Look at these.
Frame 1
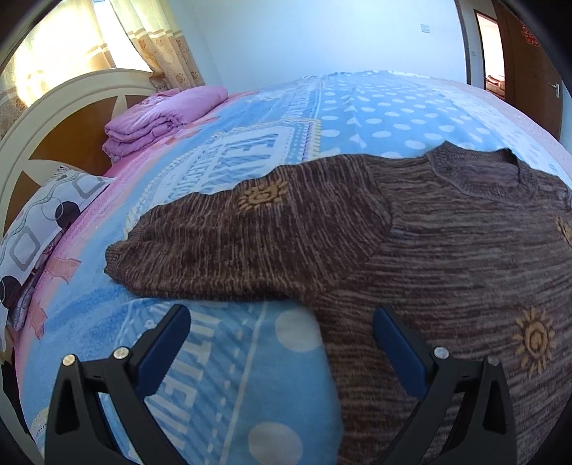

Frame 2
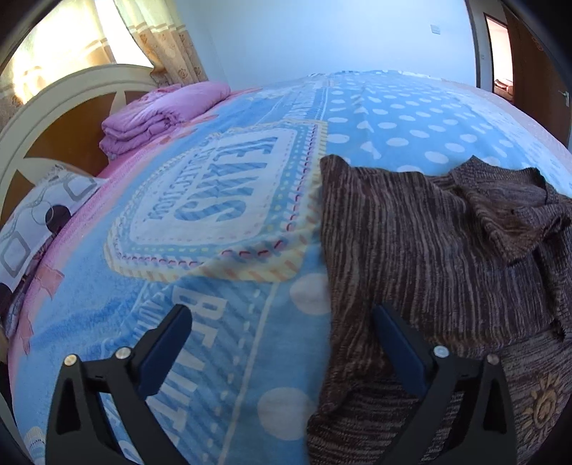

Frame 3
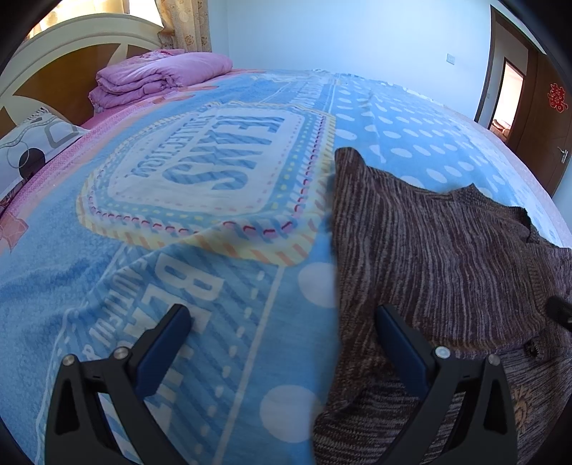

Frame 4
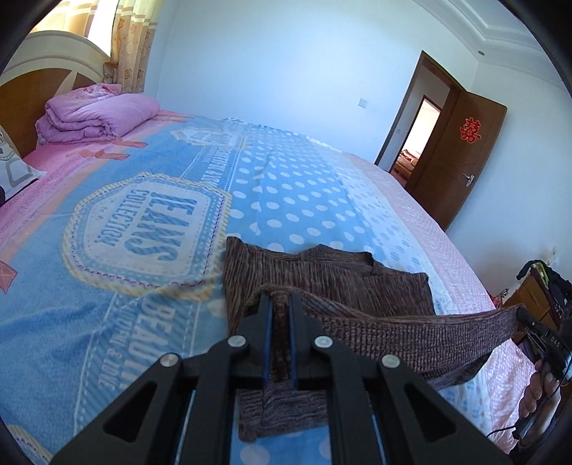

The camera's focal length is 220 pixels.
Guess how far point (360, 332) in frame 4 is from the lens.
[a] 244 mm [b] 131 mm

b

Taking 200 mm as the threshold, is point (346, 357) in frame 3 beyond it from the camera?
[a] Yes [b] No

b

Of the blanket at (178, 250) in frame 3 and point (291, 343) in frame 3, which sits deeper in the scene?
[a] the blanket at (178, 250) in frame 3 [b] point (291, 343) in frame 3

a

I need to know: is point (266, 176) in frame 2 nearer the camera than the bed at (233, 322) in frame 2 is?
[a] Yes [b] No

b

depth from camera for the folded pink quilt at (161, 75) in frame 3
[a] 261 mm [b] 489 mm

b

